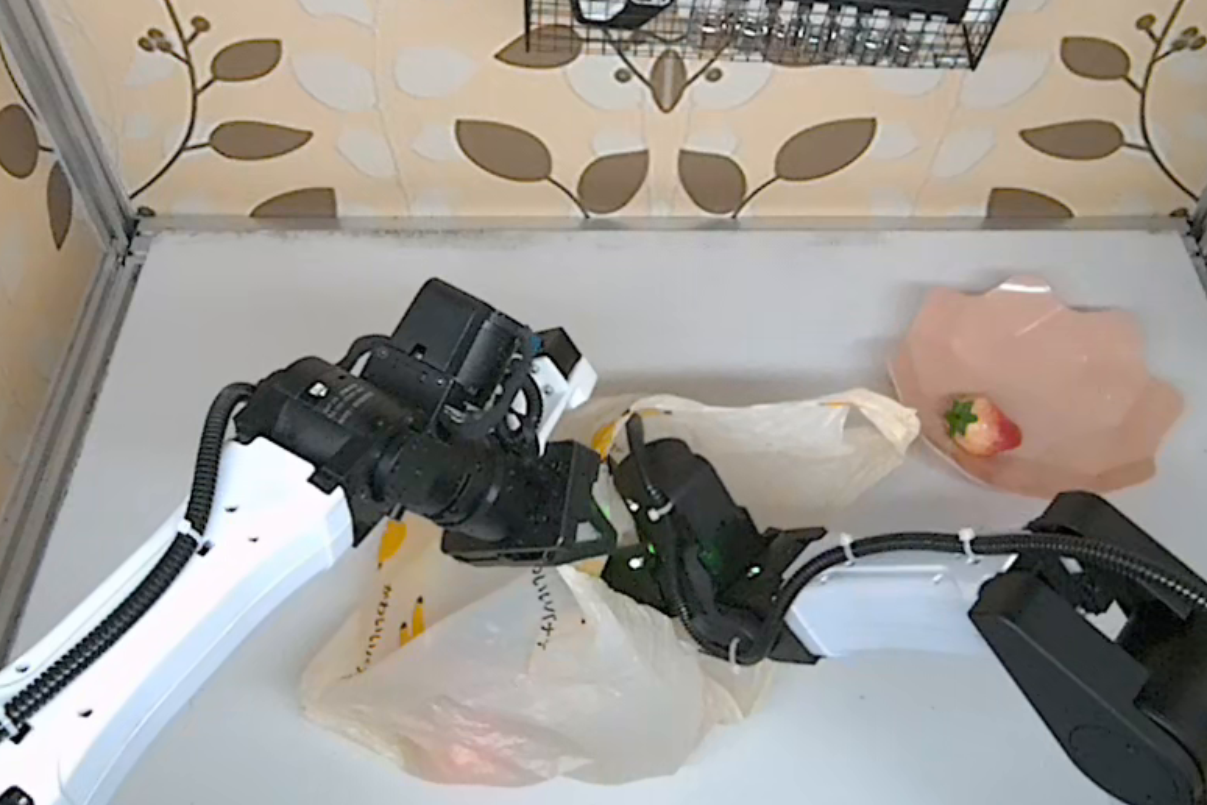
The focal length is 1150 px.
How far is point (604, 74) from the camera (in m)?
1.12
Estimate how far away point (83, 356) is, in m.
1.18
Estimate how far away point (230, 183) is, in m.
1.22
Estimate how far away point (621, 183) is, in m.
1.22
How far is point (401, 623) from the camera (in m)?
0.83
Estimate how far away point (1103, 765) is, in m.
0.53
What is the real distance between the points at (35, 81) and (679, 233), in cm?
65.7
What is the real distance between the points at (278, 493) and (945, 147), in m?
0.88
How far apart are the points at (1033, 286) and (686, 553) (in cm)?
53.2
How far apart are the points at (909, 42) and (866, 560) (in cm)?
43.6
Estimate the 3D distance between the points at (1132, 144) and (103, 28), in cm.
102.7
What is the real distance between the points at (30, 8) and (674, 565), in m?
0.78
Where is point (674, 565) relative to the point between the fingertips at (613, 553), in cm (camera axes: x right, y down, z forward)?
4.0, 0.8, 0.1
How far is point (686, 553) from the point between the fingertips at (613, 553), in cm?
4.8
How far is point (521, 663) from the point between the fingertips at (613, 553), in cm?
9.4
